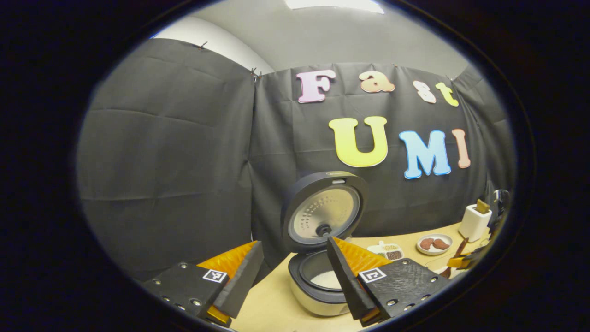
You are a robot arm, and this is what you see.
Tell me the distance between pixel (237, 85) and pixel (313, 127). (Unit: mm)
761
What's the camera depth reading for pixel (233, 201) (mm)?
817
whether pixel (230, 141) is farther from the viewer than pixel (251, 130)
Return a boolean.
False
quick check: pixel (237, 85) or pixel (215, 228) closer to cam?
pixel (215, 228)
Is pixel (313, 127) out past 700 millimeters from the camera? Return a boolean.
True
Report the depth value at pixel (416, 137). (Unit: mm)
655
Pixel (251, 130) from pixel (230, 141), distance (mm)?
224
I need the actual distance from pixel (416, 137) to pixel (215, 228), not the on-screen one. (Unit: mm)
1317
